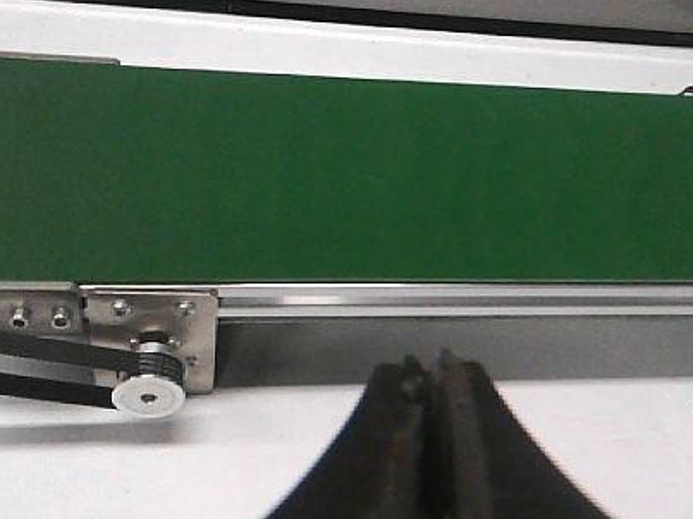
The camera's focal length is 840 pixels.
please estimate depth for pixel x=585, y=95
Options: 18.5 inches | 62.8 inches | 34.1 inches | 10.0 inches
18.5 inches
How much distance lies between pixel x=585, y=95 and pixel x=43, y=152, point to point?
Options: 11.2 inches | 21.3 inches | 40.3 inches
11.2 inches
Please tell me the depth of pixel x=263, y=18 as seen from the camera.
Options: 41.5 inches | 24.4 inches
24.4 inches
How far is pixel x=346, y=256 from where the picture was taken?
Options: 9.9 inches | 14.4 inches
14.4 inches
